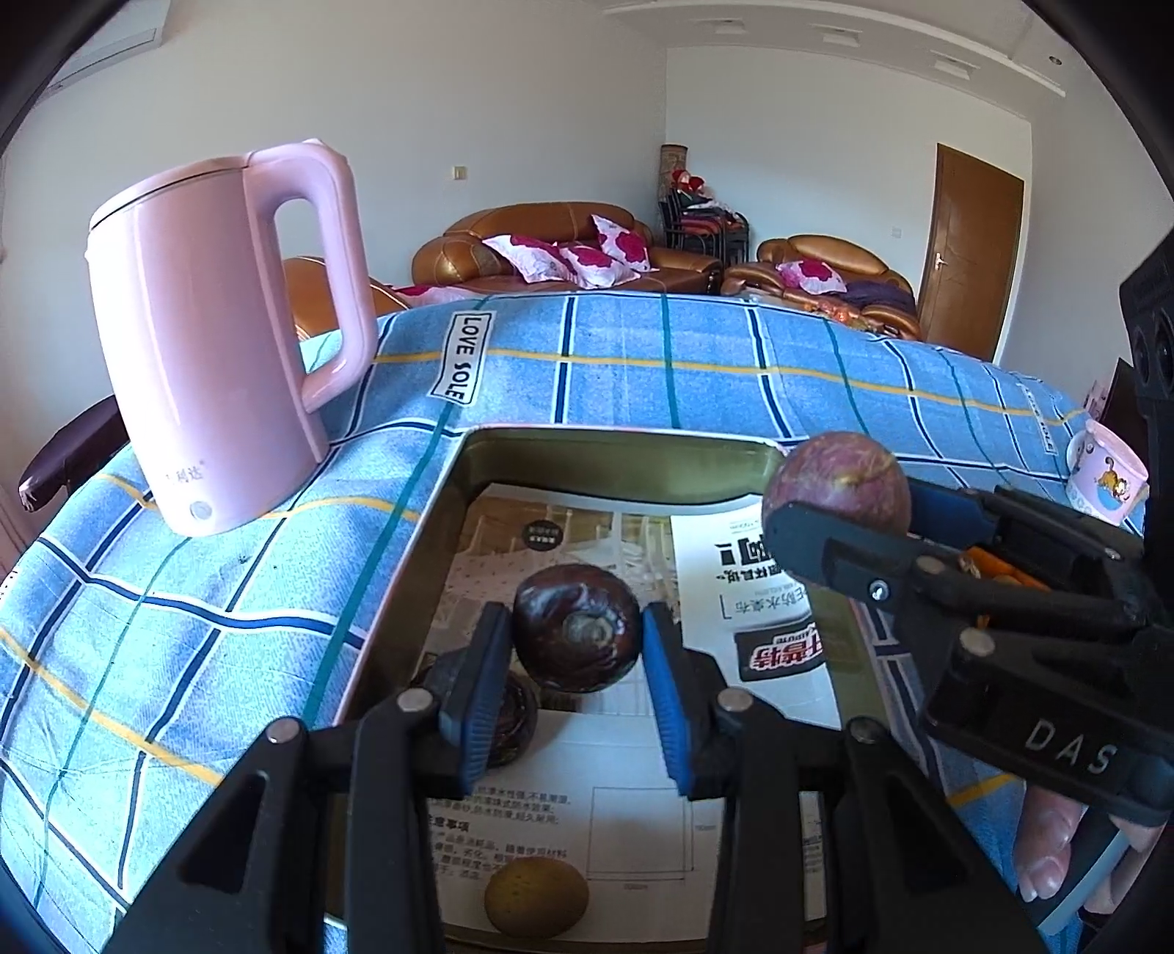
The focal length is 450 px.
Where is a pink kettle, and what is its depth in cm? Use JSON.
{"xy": [218, 402], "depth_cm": 18.7}
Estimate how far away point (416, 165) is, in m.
1.812
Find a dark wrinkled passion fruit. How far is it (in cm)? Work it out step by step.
Location: (577, 617)
Edges: (577, 563), (577, 693)
Size in pixels = 693 - 563 = 130 px
Actual size ≈ 3.6 cm
Depth = focal length · actual size / size in pixels = 450 · 3.6 / 130 = 12.5 cm
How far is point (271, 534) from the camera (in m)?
0.210
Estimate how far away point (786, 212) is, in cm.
306.5
